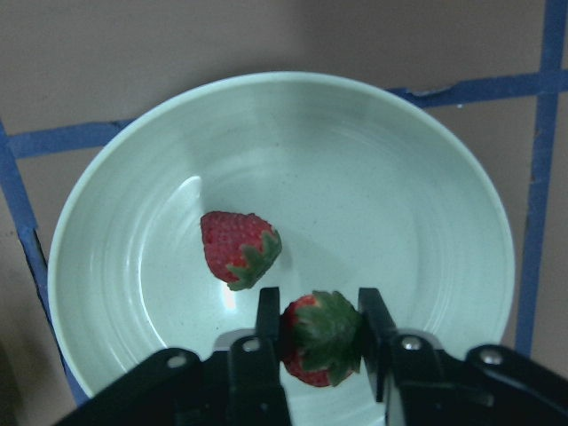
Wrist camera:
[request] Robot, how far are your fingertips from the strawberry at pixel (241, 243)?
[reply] 4.0 centimeters.
